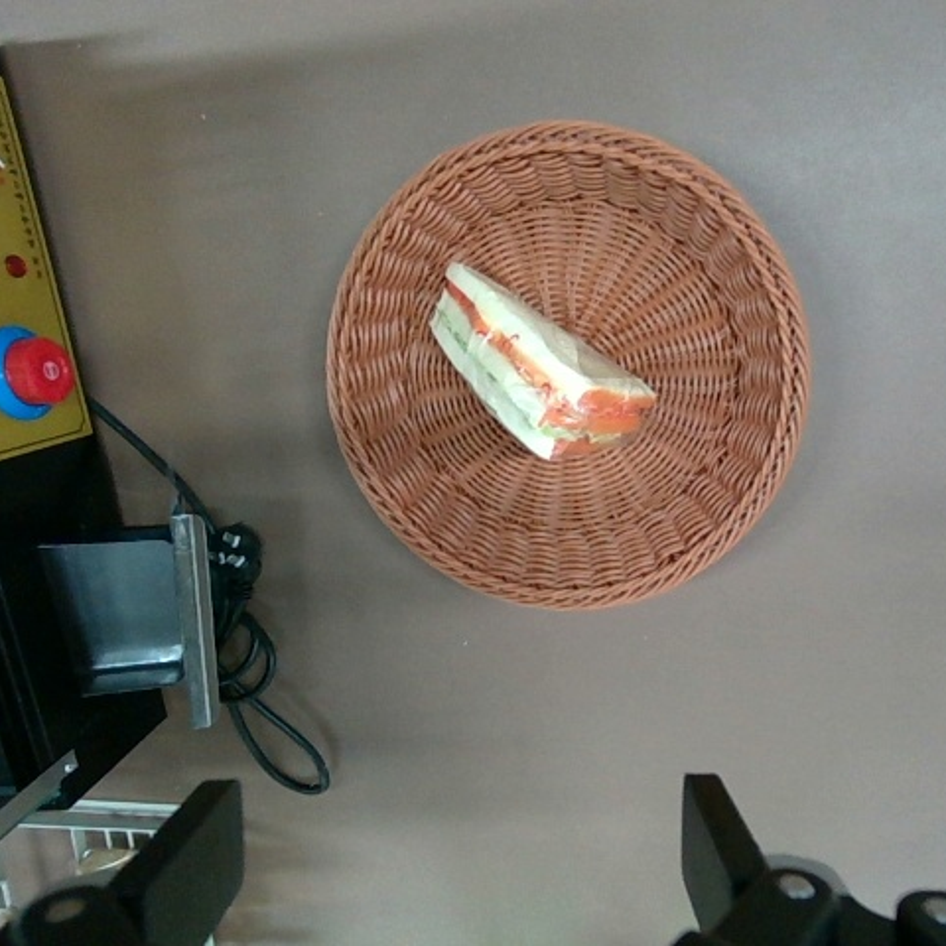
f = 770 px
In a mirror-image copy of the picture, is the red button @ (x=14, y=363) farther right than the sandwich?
Yes

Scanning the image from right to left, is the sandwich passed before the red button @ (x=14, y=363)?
Yes

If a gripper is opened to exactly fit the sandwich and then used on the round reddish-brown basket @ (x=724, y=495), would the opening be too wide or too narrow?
Too narrow

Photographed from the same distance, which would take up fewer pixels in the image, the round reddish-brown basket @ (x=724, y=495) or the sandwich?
The sandwich

